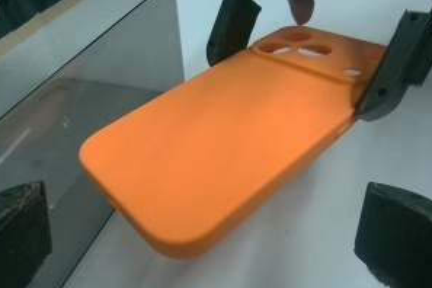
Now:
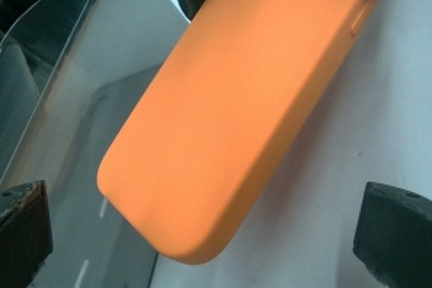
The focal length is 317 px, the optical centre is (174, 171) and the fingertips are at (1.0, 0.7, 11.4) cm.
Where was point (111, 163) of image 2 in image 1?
[97, 145]
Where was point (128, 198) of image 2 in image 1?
[118, 180]
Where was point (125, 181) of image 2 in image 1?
[115, 165]
